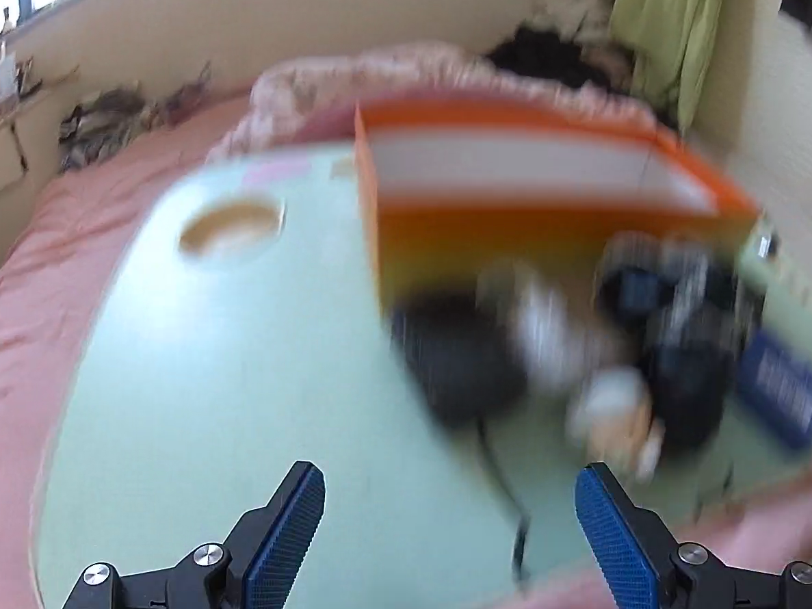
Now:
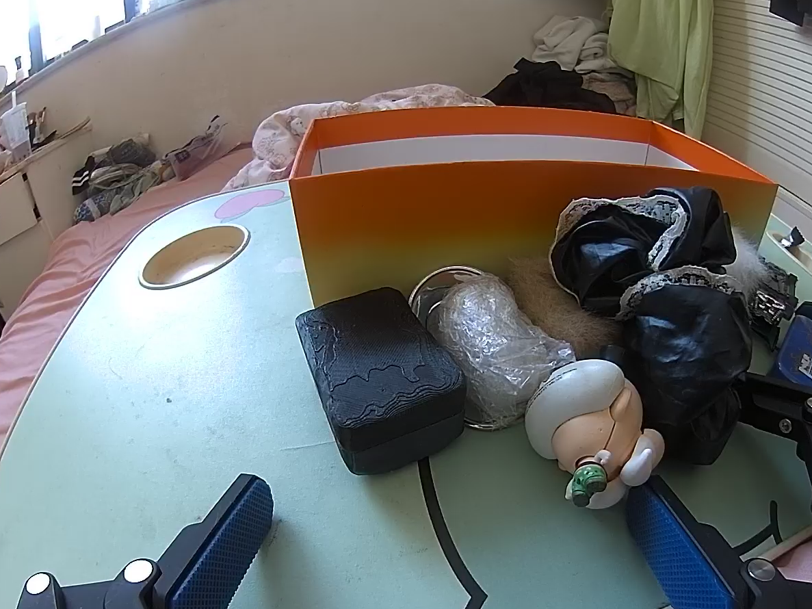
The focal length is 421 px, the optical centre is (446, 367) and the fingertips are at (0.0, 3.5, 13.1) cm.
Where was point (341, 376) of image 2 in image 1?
[438, 372]
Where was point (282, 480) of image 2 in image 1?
[369, 448]
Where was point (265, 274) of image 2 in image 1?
[313, 254]
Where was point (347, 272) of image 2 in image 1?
[413, 272]
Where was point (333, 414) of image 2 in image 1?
[431, 400]
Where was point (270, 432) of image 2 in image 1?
[352, 407]
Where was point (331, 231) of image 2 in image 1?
[402, 240]
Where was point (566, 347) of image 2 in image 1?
[592, 351]
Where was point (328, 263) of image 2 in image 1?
[397, 264]
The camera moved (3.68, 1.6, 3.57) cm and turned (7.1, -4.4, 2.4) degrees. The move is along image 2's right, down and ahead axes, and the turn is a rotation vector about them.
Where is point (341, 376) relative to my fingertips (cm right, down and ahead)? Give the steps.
Same point in image 1: (438, 372)
Lens distortion: small
Without the rotation = (438, 372) rotated by (-7.1, 4.4, -2.4) degrees = (472, 424)
Parallax in x = 472 - 341 = 131 px
Pixels from centre = 472 - 446 = 26 px
Depth = (focal length * move right - pixels from centre * move ahead) / parallax = (421 * 3.68 - 26 * 3.57) / 131 = (1549.28 - 92.82) / 131 = 1456.46 / 131 = 11.1 cm
Right of the camera = (x - centre x) * depth / focal length = (341 - 446) * 11.1 / 421 = -2.8 cm
Down from the camera = (y - centre y) * depth / focal length = (376 - 367) * 11.1 / 421 = 0.2 cm
Offset = (right, down, depth) - fingertips = (-2.8, 0.2, 11.1) - (0.0, 3.5, 13.1) = (-2.8, -3.3, -2.0) cm
Would the fingertips close on that exact spot? no
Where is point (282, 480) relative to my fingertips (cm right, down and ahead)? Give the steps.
Same point in image 1: (369, 448)
Lens distortion: too large to triangulate
Depth: about 12.7 cm
Right of the camera: about -5.4 cm
Down from the camera: about 3.7 cm
Offset = (right, down, depth) - fingertips = (-5.4, 3.7, 12.7) - (0.0, 3.5, 13.1) = (-5.4, 0.2, -0.4) cm
Would the fingertips close on that exact spot? no
